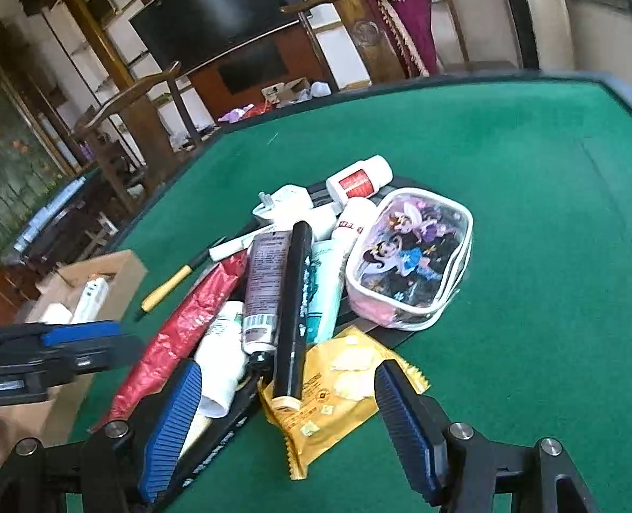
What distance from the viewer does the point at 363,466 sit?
0.487 feet

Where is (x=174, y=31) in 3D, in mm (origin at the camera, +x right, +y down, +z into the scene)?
(-971, -1662, 1833)

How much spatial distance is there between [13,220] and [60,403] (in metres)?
3.082

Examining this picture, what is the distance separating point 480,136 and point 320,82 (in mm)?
1960

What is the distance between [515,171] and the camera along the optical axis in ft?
0.887

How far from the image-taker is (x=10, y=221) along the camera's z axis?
1995mm

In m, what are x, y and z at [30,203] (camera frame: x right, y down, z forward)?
(-2.626, -0.555, 2.197)

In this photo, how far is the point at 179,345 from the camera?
194 mm

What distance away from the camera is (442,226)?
8.36 inches

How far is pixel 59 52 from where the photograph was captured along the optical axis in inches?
78.52

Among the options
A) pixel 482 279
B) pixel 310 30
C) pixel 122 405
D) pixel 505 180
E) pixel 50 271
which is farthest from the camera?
pixel 50 271

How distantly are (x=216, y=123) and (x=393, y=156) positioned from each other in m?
2.496

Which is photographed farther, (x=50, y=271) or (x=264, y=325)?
(x=50, y=271)

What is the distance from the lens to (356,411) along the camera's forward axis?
0.504ft

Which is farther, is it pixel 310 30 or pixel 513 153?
pixel 310 30

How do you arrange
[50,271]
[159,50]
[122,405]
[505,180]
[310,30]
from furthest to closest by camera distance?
[159,50]
[50,271]
[310,30]
[505,180]
[122,405]

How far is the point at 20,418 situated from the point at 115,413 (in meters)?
0.276

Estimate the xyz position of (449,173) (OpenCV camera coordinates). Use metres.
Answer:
(0.133, -0.083, 0.303)

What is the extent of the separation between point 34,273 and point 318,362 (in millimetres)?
1803

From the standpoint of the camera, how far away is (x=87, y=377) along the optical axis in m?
0.267

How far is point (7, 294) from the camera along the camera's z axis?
1841 mm

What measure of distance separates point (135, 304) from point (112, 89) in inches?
119.32

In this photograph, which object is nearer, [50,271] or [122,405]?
[122,405]
